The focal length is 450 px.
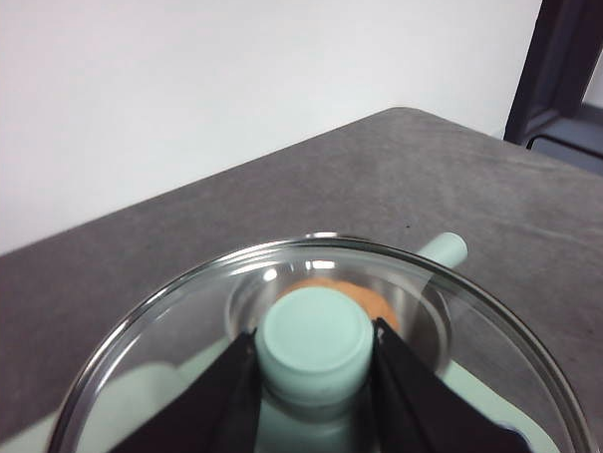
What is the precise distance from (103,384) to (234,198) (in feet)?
1.708

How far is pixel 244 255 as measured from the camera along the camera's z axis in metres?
0.193

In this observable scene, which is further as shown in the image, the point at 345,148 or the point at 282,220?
the point at 345,148

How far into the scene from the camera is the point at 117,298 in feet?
1.644

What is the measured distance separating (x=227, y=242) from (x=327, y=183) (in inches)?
8.12

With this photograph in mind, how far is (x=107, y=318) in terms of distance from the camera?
47.8 cm

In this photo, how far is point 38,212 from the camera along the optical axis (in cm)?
56.6

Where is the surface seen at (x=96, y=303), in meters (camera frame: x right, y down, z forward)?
(-0.219, 0.083, 0.494)

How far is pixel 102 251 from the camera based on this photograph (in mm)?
564

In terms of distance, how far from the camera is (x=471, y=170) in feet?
2.504

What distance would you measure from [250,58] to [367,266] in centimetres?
55.8

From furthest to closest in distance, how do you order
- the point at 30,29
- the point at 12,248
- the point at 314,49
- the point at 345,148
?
the point at 345,148 → the point at 314,49 → the point at 12,248 → the point at 30,29

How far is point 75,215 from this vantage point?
1.969 feet

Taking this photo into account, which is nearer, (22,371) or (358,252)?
(358,252)

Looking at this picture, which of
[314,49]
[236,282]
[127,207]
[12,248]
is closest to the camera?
[236,282]

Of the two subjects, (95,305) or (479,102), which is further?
(479,102)

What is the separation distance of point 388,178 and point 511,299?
28.8 centimetres

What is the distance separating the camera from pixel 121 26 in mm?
533

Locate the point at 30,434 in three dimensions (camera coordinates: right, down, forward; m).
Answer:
(-0.169, 0.130, 0.287)

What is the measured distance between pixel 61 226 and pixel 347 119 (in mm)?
539

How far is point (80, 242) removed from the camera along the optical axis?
1.899ft

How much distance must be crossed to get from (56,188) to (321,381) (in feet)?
1.840

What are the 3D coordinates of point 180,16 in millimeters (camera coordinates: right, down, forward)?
(-150, -262, 574)
